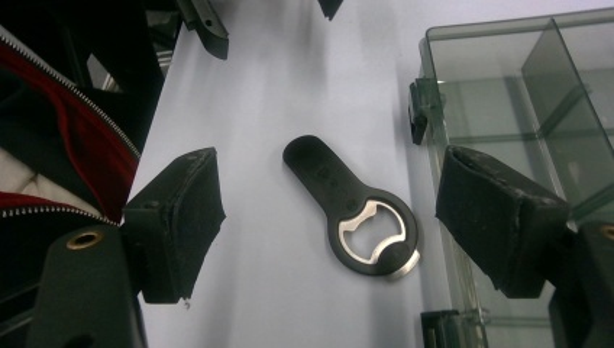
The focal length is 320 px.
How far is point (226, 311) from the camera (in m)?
0.165
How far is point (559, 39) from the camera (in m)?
0.166
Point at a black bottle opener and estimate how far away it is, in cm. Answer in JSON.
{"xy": [351, 200], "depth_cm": 17.1}
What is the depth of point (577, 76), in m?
0.151
